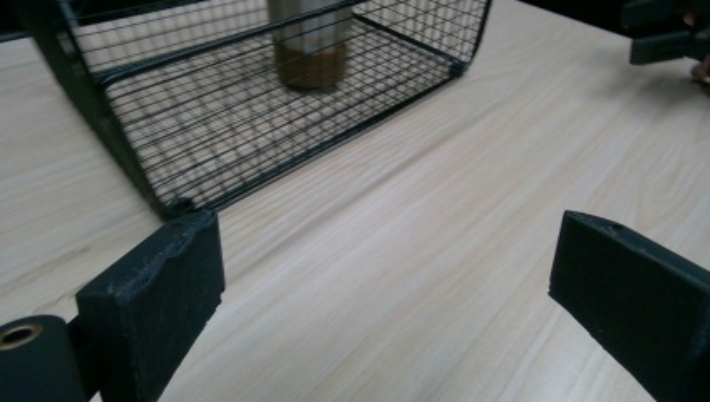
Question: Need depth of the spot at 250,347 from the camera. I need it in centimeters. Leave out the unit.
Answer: 17.7

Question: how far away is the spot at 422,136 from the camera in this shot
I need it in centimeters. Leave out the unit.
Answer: 30.4

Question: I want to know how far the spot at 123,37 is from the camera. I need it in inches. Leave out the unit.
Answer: 15.3

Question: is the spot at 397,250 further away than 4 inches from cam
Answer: Yes.

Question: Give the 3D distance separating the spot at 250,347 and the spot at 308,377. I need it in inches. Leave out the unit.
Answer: 1.3

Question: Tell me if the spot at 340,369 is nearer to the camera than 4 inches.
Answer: No.

